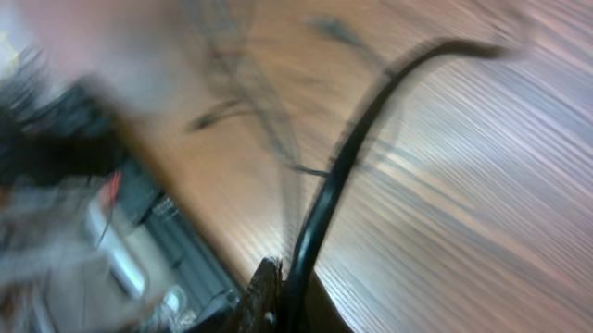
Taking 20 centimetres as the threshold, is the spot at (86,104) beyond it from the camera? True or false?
True.
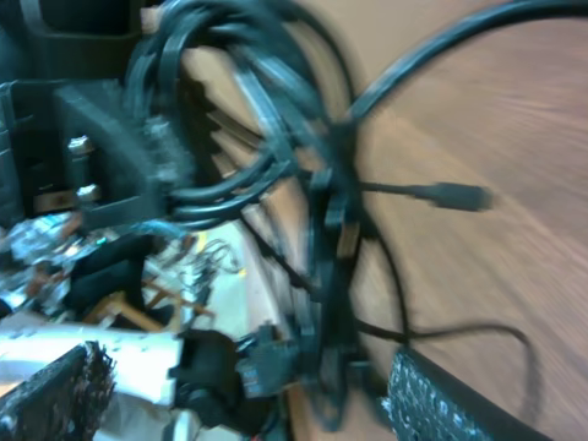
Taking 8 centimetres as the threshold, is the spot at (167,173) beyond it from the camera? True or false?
True.
